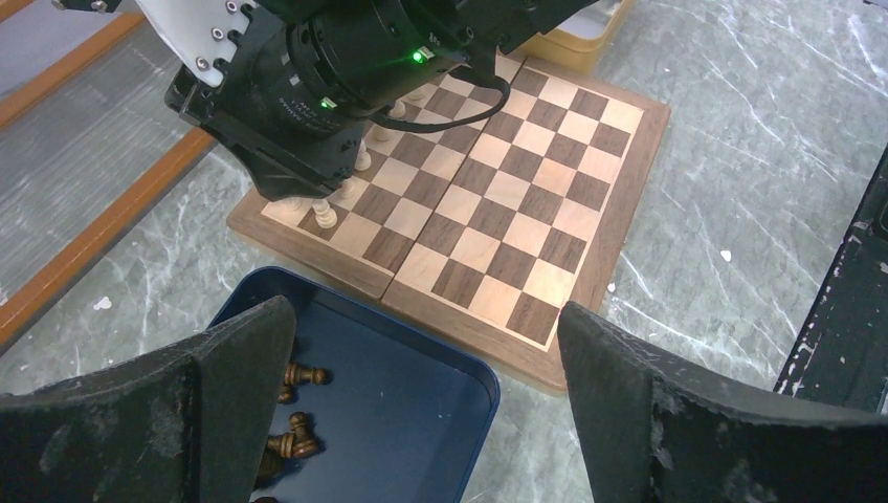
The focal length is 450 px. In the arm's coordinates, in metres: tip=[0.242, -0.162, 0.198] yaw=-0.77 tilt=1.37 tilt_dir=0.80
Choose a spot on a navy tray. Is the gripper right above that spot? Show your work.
Navy tray: at (402, 413)
Where the gripper would land: (431, 405)
Gap right in the picture: about -0.020 m
Gap up in the picture: about -0.005 m
Picture right, in the arm's axes = (cos(yaw), sin(yaw)) = (cos(-0.77), sin(-0.77)) = (0.718, -0.696)
Picture up, in the arm's axes = (-sin(yaw), cos(yaw)) = (0.696, 0.718)
Move = gap right * picture right + gap up * picture up = -0.020 * (0.718, -0.696) + (-0.005) * (0.696, 0.718) = (-0.018, 0.010) m
New position = tip + move = (0.242, -0.162) + (-0.018, 0.010) = (0.224, -0.152) m
Length of the move = sqrt((-0.018)^2 + 0.010^2) = 0.021 m
Lined up (within 0.02 m)? 0.021 >= 0.02, so no
